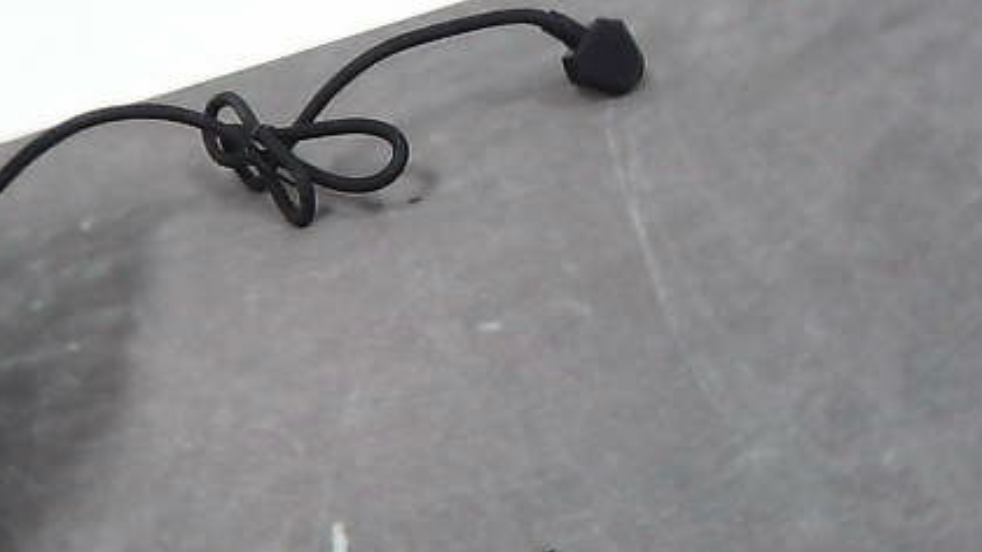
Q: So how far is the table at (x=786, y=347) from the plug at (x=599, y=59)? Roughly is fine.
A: about 23 cm
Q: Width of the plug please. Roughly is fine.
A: about 4 cm
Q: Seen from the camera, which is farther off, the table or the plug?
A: the plug
